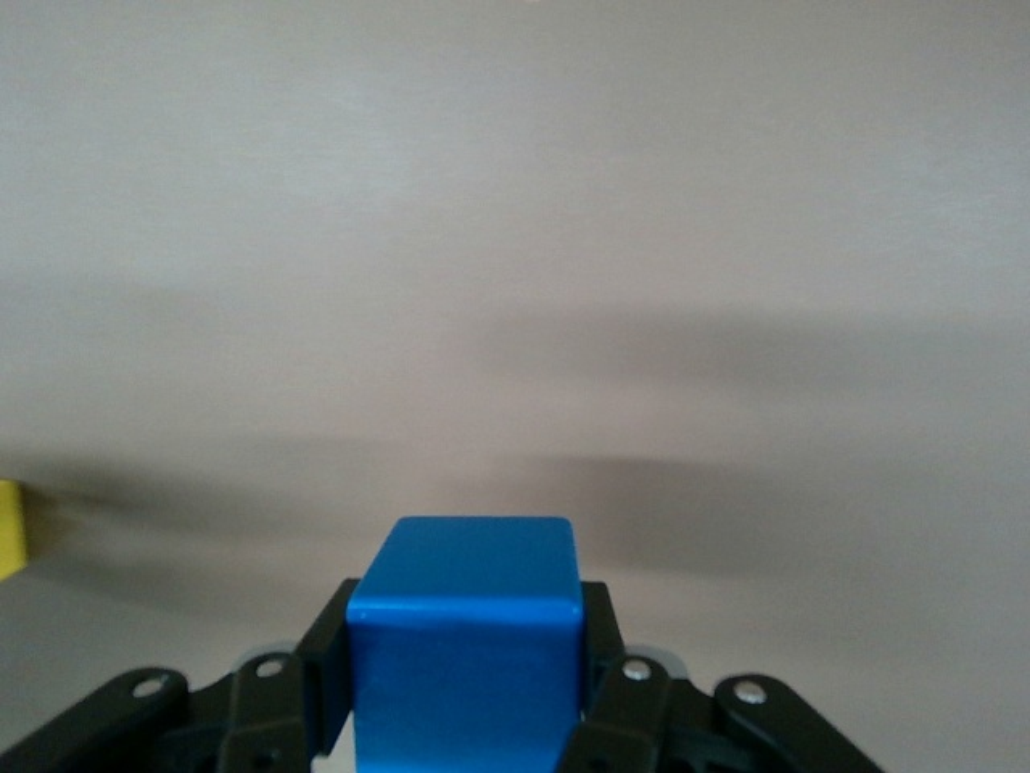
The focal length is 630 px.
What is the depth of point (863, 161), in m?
0.26
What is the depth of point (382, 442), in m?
0.30
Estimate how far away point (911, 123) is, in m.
0.25
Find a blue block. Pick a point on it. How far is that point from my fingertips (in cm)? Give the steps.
Where the fingertips would meet: pixel (478, 615), depth ≈ 16.4 cm
Blue block: pixel (467, 604), depth ≈ 12.6 cm
Forward = object depth - fingertip depth = 12.6 - 16.4 = -3.8 cm
Right of the fingertips ≈ 0.0 cm
Down from the fingertips ≈ -1.6 cm
Total distance = √(forward² + right² + down²) = √((-3.8)² + 0.0² + (-1.6)²) = 4.1 cm
